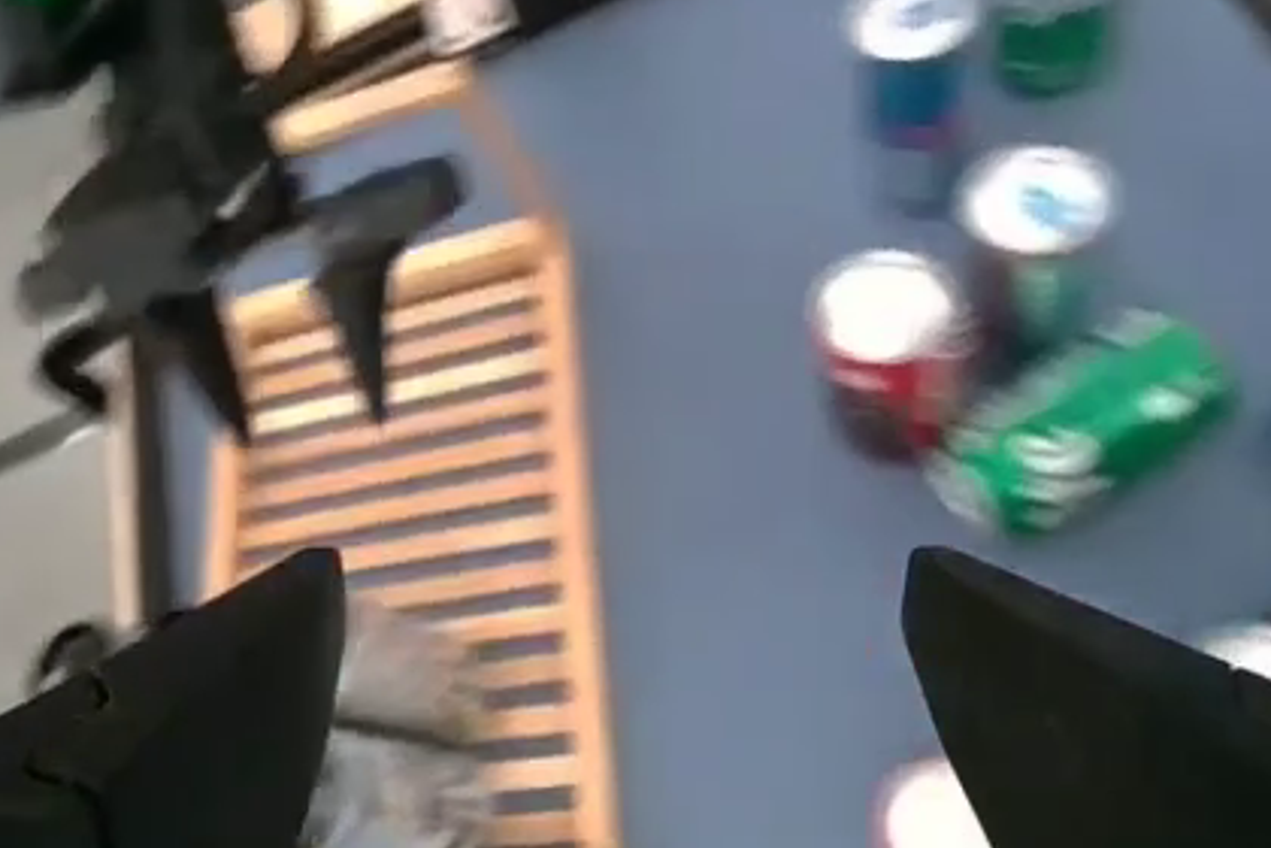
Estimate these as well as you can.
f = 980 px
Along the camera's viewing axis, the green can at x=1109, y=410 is 43cm out.
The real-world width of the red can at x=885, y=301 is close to 6cm.
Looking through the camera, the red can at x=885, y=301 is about 42cm away.
